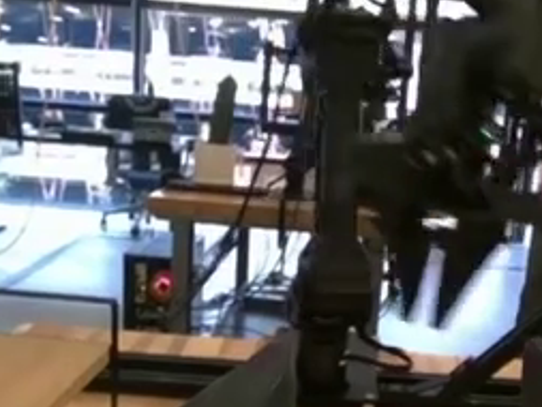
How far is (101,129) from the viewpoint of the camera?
3.986m

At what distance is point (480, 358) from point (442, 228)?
35.3 centimetres

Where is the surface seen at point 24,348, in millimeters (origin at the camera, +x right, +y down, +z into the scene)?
(-168, 101, 492)

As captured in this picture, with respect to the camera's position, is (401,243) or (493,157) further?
(401,243)

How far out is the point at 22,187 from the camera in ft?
13.437

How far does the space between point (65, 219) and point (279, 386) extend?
417.1 centimetres

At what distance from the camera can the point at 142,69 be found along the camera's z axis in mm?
4157

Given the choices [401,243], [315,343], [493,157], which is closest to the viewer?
[493,157]

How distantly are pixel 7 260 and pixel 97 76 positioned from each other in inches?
46.25

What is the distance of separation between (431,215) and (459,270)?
0.041 meters

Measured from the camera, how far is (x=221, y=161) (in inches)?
87.40

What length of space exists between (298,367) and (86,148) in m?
3.477

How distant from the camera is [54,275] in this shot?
11.539 ft

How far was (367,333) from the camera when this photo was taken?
762 mm

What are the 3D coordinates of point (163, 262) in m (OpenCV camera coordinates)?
(-0.387, 0.221, 2.609)

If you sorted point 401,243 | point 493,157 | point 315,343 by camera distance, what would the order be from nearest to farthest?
point 493,157 < point 401,243 < point 315,343

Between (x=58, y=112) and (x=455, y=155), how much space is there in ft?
13.097

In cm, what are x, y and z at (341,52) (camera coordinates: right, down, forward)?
(7.1, -14.6, 68.3)

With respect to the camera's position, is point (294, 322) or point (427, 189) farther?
point (294, 322)

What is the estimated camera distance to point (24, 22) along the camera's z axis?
4.171 metres

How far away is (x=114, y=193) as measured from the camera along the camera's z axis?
13.327 ft

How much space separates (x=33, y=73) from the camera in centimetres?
417.6
